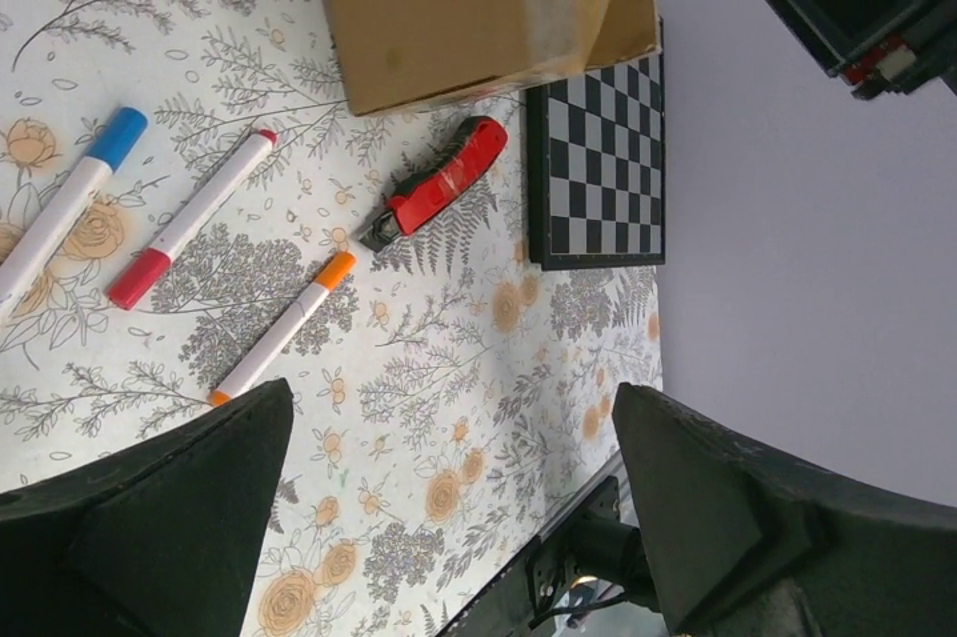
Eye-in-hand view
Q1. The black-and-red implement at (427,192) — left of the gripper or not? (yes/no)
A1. yes

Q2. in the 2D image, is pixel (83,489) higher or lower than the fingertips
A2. lower

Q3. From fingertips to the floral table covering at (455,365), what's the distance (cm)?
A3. 31.4

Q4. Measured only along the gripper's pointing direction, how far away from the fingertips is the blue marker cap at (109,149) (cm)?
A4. 13.9

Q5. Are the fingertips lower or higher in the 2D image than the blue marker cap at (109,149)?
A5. lower

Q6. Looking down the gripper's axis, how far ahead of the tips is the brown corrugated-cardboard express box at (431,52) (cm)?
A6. 23.3

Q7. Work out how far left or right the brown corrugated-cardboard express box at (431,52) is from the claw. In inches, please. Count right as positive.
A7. -0.6

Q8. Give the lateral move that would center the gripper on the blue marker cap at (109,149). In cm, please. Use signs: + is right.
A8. -15.5

